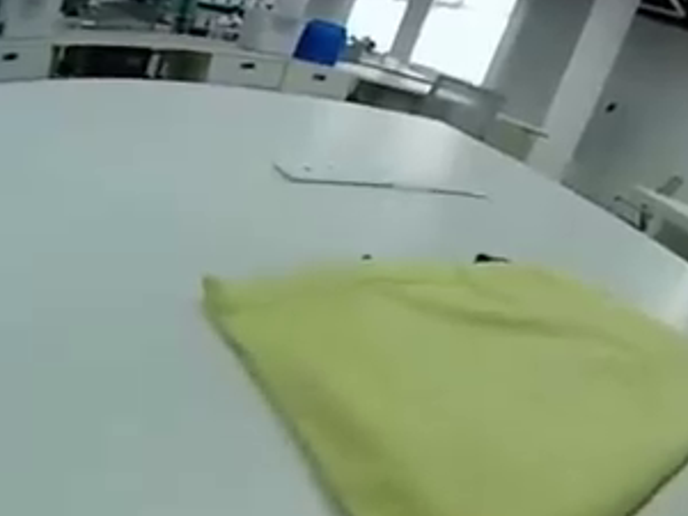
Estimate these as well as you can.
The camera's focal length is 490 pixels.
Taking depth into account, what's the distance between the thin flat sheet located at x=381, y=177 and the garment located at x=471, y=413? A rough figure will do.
0.40 metres.

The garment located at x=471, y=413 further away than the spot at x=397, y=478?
Yes.

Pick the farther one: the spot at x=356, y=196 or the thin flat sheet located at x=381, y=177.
The thin flat sheet located at x=381, y=177.

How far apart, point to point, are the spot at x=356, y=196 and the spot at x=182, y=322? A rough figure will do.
0.28 metres.

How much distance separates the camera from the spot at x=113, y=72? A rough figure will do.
2.82 metres.

